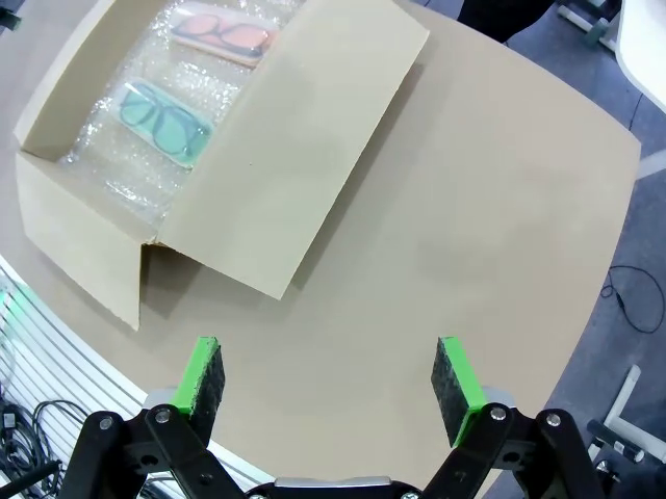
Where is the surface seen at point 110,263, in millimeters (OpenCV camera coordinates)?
(-221, 8, 328)

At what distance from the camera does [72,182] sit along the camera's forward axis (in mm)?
352

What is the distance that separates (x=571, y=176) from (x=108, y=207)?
1.715 feet

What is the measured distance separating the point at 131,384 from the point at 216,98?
48.1cm

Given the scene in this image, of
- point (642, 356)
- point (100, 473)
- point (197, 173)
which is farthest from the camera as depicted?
point (642, 356)

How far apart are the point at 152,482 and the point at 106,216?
0.502 meters

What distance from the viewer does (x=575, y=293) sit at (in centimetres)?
37.1

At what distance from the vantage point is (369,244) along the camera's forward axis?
39.2 centimetres

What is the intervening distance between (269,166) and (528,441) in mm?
300

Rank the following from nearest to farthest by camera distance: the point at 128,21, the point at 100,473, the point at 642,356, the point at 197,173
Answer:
the point at 100,473 < the point at 197,173 < the point at 128,21 < the point at 642,356

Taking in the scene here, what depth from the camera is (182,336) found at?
401mm

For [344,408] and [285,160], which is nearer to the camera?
[285,160]

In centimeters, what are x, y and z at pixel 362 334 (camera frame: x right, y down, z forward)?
(3.0, 8.2, 38.7)

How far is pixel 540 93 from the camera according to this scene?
38.7 centimetres

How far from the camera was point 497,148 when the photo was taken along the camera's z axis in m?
0.388

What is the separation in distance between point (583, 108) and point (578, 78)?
4.051 ft

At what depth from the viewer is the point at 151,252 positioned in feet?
1.348

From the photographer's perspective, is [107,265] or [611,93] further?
[611,93]

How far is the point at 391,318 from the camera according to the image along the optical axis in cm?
38.5

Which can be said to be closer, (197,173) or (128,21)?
(197,173)

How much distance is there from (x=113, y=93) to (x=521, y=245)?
1.823ft

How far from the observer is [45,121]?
1.134 feet

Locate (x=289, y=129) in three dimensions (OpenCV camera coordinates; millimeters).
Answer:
(-41, -117, 332)
